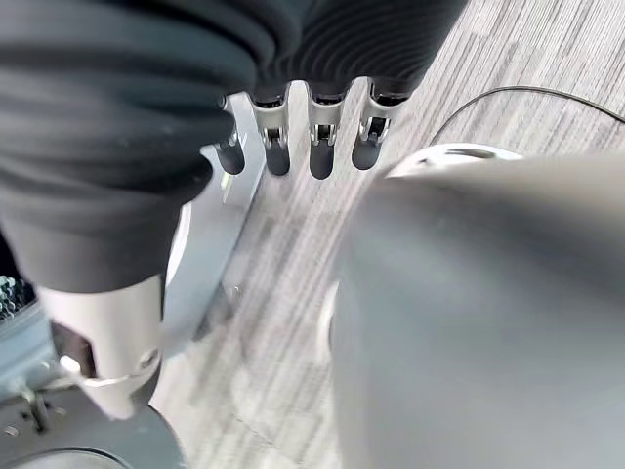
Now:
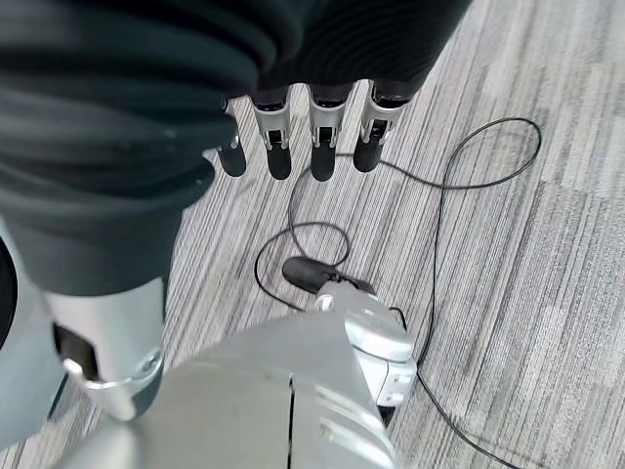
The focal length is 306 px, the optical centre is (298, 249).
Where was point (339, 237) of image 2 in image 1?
hidden
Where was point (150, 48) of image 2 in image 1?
on the gripper
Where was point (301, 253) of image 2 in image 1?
hidden
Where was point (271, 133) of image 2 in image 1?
on the gripper
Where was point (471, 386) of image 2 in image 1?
out of view
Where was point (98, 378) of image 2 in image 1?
on the gripper
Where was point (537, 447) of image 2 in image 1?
out of view
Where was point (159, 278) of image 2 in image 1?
on the gripper
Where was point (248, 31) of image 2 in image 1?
on the gripper
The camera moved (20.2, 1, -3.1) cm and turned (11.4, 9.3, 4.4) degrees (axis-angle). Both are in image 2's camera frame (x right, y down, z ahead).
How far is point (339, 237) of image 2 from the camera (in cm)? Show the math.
In image 1: hidden, so can't triangulate
Depth by eye ≈ 59.0 cm
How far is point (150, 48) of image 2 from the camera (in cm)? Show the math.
In image 1: it moves with the camera, so can't triangulate
Depth by eye ≈ 4.3 cm
